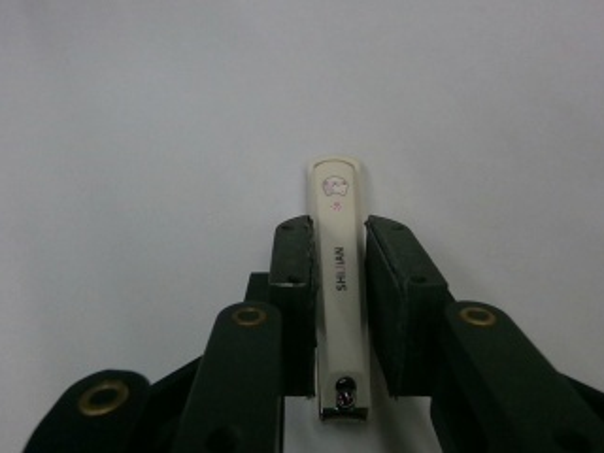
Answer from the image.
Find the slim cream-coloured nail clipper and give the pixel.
(340, 284)
